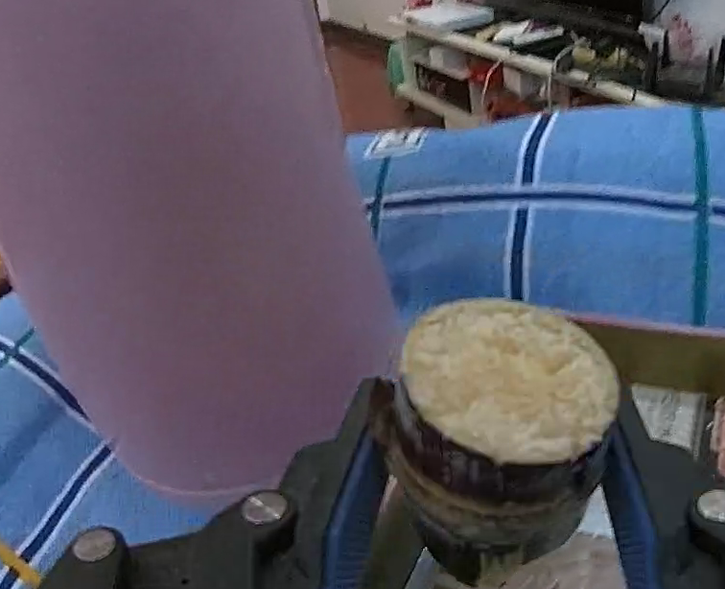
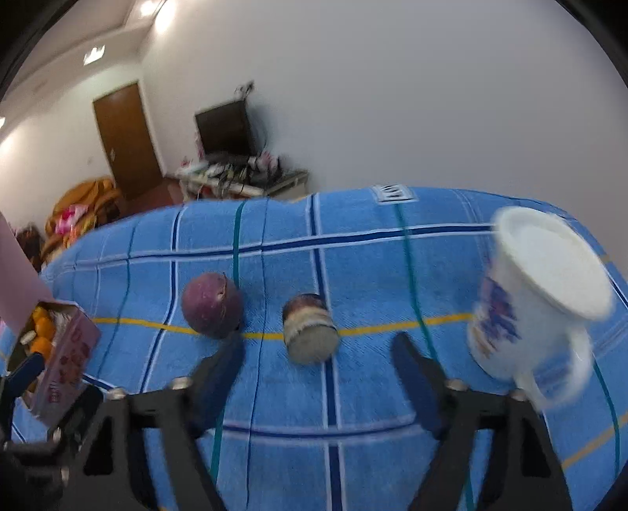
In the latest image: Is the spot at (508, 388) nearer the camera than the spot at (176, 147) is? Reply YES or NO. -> YES.
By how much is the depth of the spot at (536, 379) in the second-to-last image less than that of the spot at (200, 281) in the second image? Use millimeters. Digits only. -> 84
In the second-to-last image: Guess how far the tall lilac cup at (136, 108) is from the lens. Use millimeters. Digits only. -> 127
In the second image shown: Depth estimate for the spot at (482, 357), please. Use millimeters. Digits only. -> 137
